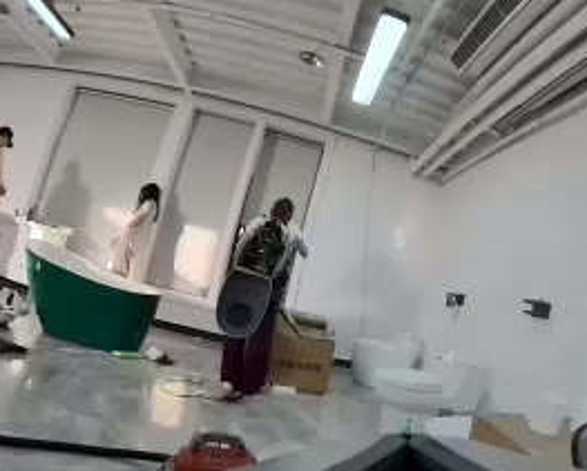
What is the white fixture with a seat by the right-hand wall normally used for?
It is a toilet, used for relieving oneself and flushing the waste away.
Is pixel (x=527, y=83) or pixel (x=181, y=56) the nearer one?
pixel (x=527, y=83)
Distance of the point at (x=210, y=456) from the lens (metres)? Number only.
0.79
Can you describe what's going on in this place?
A bright white room with a shiny floor holds bathroom fixtures, including a green bathtub and white toilets. A person with a large dark item on their back stands near a cardboard box, and others are towards the left. Some odds and ends lie on the floor, and long lights and pipes run along the ceiling.
How far back from the lens is pixel (x=112, y=130) (metres)? Number only.
4.14
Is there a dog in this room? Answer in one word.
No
